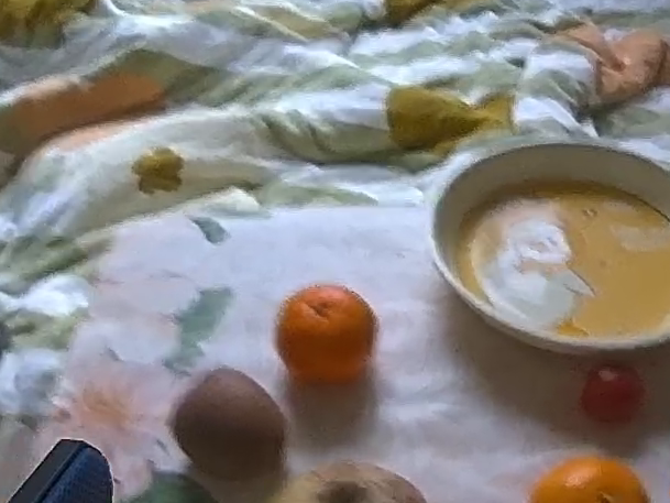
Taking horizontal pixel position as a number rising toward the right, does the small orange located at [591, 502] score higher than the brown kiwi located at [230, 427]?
yes

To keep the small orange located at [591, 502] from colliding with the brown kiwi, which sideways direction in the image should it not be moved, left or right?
left

